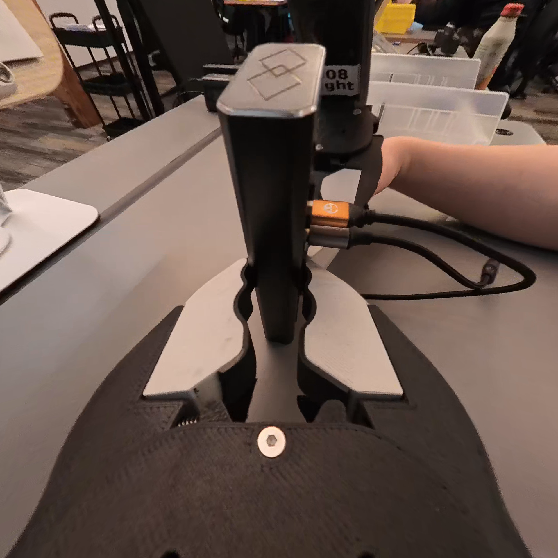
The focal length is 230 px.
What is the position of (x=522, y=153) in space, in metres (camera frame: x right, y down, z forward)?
(0.229, -0.118, 0.220)

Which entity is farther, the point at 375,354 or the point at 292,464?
the point at 375,354

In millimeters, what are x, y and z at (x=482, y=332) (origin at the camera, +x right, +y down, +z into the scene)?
(172, 45, 198)

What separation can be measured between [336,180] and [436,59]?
46.2cm

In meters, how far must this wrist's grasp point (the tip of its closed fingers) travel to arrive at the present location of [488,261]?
0.23

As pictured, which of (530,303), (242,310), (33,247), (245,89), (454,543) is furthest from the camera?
(33,247)

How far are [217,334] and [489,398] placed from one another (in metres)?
0.20

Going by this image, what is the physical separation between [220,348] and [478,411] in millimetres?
191

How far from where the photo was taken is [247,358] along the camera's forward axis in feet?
0.24

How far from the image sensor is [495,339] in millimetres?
194

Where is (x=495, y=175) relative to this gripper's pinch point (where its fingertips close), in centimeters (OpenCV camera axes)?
(20.8, -9.0, 8.1)

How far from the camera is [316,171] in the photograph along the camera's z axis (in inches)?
7.74

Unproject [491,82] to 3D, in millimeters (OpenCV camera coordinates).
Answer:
(1294, -1195, 1425)

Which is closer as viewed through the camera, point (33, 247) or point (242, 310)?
point (242, 310)

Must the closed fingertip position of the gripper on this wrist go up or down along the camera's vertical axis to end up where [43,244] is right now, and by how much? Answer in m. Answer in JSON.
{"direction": "up", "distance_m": 0.028}

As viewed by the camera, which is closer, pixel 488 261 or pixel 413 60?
pixel 488 261

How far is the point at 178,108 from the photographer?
1.804 feet

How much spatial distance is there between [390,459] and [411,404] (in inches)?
0.71

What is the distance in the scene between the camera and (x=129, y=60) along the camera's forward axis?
1.76 m

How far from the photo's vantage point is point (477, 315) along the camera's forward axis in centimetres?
20.8

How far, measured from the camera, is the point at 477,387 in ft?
0.56

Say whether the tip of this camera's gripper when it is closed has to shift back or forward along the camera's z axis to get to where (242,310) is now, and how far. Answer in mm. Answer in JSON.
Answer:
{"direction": "back", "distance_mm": 46}

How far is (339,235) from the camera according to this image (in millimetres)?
110

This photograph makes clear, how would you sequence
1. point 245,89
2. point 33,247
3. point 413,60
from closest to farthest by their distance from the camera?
point 245,89 → point 33,247 → point 413,60

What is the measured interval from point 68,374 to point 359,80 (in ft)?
0.99

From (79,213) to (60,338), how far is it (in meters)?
0.18

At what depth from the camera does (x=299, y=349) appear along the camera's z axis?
7.6 centimetres
